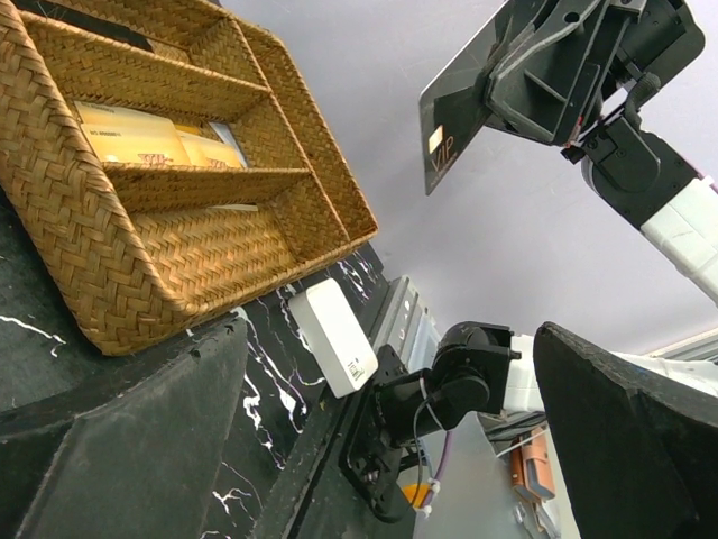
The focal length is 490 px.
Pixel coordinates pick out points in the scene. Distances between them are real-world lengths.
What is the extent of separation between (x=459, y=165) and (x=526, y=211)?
4.55 inches

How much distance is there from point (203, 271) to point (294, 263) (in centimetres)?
13.0

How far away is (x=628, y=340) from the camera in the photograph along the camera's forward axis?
0.711 m

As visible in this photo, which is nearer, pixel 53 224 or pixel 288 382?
pixel 53 224

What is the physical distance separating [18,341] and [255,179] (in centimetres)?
20.5

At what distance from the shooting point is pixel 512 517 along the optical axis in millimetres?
693

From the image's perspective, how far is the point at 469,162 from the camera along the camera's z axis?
0.663m

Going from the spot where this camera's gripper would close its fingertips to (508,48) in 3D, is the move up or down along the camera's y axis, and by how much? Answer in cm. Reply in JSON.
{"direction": "up", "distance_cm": 13.2}

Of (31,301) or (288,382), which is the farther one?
(288,382)

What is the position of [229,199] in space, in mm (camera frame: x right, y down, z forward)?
(-109, -59, 421)

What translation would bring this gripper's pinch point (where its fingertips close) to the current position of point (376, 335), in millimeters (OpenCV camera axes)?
(13, 60, 439)

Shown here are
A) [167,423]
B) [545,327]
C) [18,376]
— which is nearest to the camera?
[167,423]

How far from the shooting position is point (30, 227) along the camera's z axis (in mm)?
259

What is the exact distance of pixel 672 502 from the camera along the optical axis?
7.2cm

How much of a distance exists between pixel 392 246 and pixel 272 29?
0.340 meters

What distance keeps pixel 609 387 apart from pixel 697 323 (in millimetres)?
740

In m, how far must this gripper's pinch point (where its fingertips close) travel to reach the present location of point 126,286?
0.160

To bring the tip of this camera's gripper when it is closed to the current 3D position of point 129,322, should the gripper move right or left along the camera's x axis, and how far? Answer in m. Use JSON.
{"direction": "left", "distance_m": 0.125}

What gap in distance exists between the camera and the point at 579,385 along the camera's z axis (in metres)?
0.110

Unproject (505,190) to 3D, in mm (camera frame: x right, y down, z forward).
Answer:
(206, -110, 666)

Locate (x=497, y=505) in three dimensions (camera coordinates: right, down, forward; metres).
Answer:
(0.196, 0.334, 0.665)

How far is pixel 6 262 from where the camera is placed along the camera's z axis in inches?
9.97

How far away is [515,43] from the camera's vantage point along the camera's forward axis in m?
0.245

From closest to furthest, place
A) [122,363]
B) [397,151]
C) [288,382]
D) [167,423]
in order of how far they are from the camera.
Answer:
[167,423]
[122,363]
[288,382]
[397,151]

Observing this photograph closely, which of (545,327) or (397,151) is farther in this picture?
(397,151)

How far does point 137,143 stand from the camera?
0.364 meters

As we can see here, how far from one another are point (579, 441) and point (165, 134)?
0.383 meters
